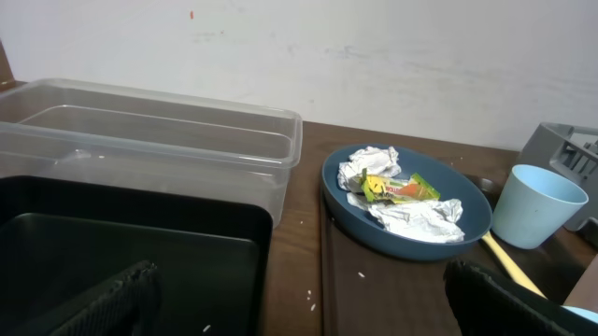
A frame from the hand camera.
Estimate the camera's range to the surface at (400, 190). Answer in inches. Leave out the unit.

16.2

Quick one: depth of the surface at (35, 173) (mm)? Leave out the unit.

302

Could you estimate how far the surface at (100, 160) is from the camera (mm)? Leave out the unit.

287

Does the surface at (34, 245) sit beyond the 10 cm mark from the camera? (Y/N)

Y

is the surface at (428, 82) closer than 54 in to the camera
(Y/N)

Y

